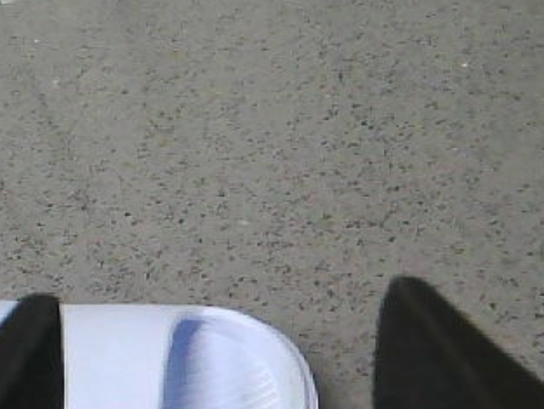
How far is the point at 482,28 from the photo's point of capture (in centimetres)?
47.3

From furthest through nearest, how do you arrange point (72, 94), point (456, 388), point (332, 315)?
point (72, 94) → point (332, 315) → point (456, 388)

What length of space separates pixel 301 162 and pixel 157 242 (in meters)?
0.082

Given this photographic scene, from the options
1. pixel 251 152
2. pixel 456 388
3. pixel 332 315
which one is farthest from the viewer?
pixel 251 152

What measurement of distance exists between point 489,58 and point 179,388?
24.8cm

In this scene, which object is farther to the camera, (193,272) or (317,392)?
(193,272)

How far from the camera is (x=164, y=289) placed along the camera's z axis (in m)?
0.381

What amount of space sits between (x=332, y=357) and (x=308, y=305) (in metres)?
0.028

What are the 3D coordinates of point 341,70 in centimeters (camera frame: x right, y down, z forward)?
(3.9, -7.5, 47.4)

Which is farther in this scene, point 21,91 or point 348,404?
point 21,91

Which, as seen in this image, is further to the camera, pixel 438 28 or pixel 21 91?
pixel 21 91

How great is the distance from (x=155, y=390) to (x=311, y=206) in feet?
0.447

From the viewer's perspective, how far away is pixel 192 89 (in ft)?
1.629

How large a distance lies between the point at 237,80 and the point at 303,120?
63 mm

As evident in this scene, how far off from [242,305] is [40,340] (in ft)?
0.876

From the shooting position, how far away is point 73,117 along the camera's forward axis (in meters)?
0.503

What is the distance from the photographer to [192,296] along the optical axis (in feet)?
1.228

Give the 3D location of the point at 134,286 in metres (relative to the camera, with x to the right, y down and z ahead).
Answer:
(-0.062, 0.037, 0.387)

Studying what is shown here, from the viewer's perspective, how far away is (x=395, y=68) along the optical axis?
1.522ft

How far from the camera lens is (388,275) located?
0.358 m

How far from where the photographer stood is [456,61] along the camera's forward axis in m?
0.457

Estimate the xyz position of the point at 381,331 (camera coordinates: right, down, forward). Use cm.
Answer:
(1.4, 1.6, 11.3)

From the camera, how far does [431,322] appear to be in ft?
0.331
